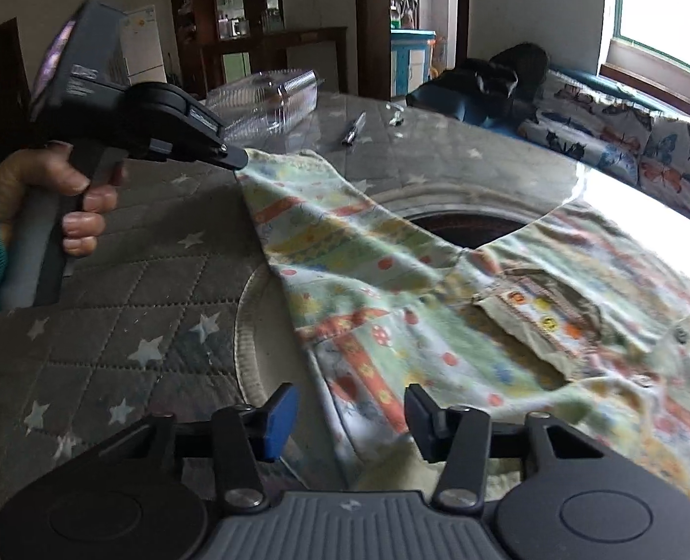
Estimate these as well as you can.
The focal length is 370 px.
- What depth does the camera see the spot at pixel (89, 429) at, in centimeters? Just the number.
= 16
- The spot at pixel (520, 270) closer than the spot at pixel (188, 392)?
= No.
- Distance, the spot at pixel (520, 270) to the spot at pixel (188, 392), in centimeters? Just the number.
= 23
